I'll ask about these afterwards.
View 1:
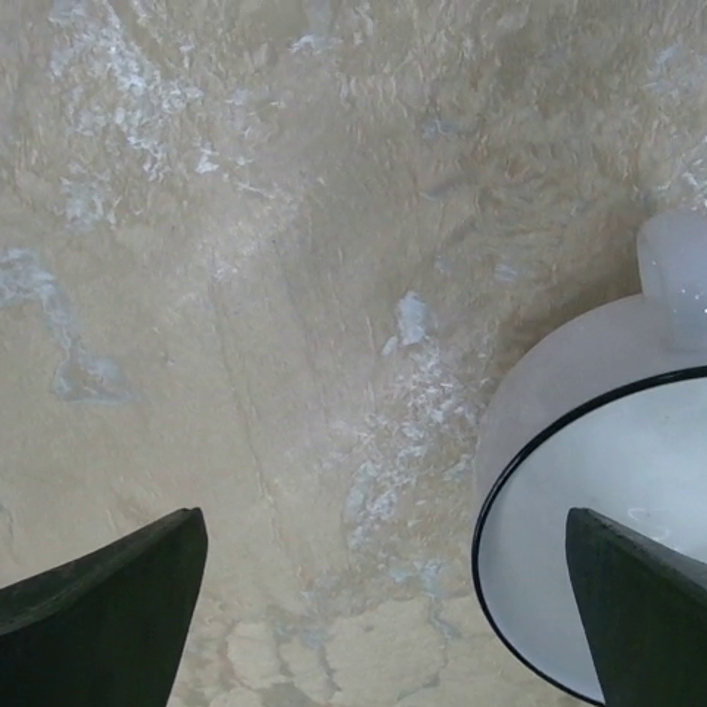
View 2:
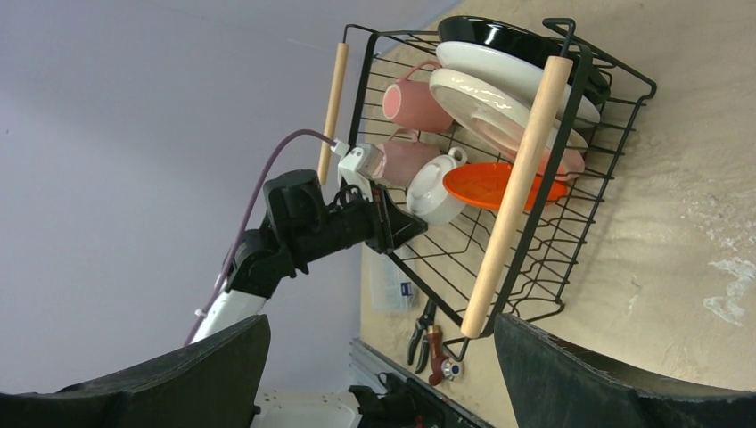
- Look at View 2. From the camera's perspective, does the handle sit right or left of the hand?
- Right
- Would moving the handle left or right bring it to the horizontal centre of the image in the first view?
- Left
